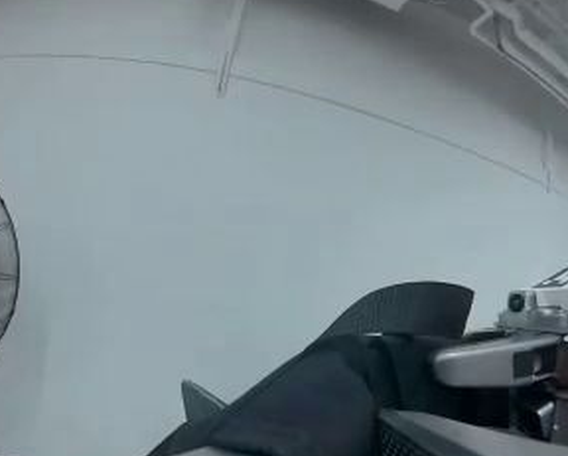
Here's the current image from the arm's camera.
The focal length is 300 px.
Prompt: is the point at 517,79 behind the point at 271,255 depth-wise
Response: Yes

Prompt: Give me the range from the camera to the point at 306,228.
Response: 1.51 m

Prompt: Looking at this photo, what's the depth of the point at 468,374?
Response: 0.15 m

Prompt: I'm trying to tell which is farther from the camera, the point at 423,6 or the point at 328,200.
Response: The point at 423,6

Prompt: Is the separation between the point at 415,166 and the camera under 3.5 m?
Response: Yes

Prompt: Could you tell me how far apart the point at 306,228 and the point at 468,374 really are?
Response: 1.36 m

